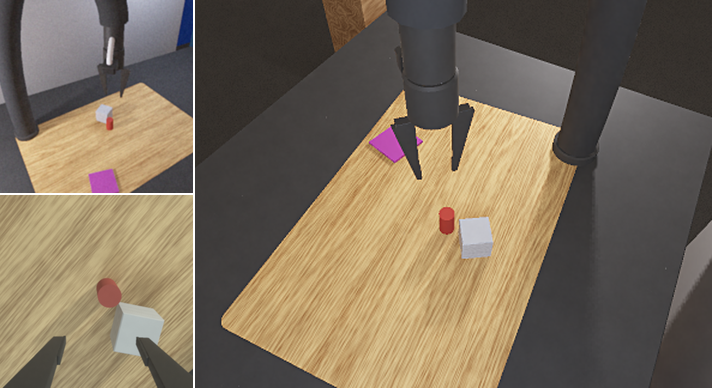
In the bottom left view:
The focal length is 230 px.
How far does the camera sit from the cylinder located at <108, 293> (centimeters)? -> About 25.5 centimeters.
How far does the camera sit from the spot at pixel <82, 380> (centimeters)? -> About 32.8 centimeters.
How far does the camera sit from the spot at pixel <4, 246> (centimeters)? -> About 28.5 centimeters.
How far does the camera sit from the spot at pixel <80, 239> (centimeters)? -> About 28.6 centimeters.
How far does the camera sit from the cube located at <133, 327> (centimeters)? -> About 26.1 centimeters.
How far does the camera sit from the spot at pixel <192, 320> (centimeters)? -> About 31.4 centimeters.
